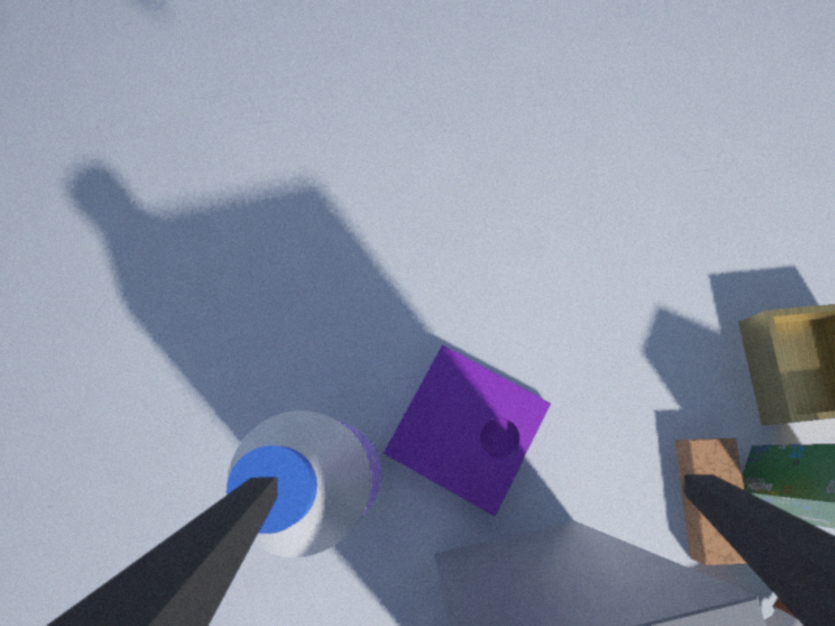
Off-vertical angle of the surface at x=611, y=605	0°
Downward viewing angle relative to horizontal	77°
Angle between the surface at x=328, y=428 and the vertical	26°
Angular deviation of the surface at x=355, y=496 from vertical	27°
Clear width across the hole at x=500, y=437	1 in
